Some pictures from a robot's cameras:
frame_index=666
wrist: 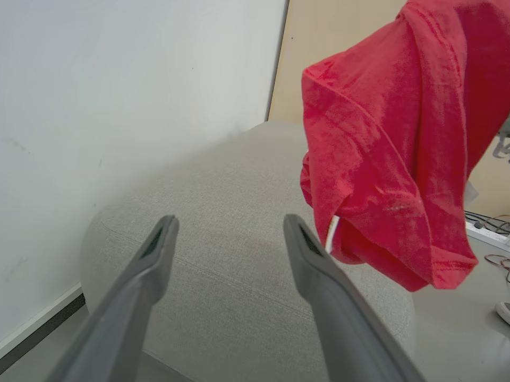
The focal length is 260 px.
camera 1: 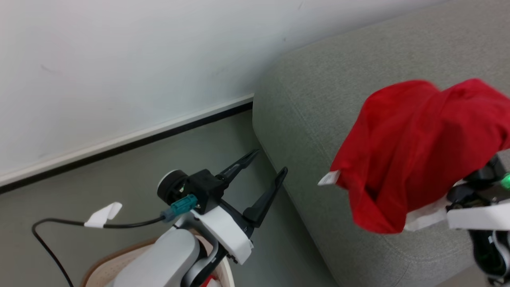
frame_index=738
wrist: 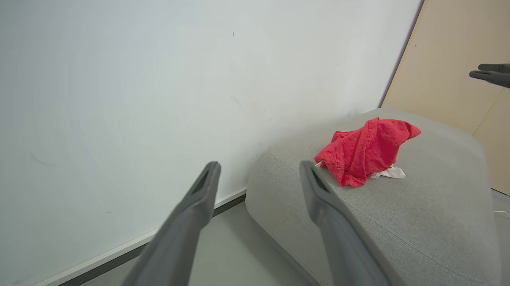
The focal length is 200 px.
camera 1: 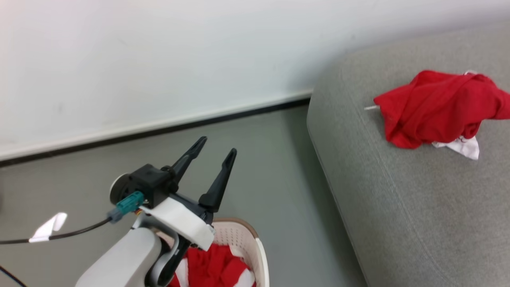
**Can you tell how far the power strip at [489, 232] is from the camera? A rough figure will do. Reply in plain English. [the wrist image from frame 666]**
1284 mm from the camera.

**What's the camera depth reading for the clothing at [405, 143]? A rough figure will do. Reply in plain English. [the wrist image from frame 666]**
Maybe 177 mm.

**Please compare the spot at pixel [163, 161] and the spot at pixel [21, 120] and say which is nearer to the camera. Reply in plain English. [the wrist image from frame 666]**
That's the spot at pixel [21, 120].

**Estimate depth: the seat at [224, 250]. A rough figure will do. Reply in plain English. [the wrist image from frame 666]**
393 mm.

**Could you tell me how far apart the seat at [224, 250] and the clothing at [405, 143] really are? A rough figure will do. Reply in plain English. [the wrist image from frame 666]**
Close to 285 mm.

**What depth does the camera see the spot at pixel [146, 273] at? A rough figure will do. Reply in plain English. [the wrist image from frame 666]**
74 mm or so.

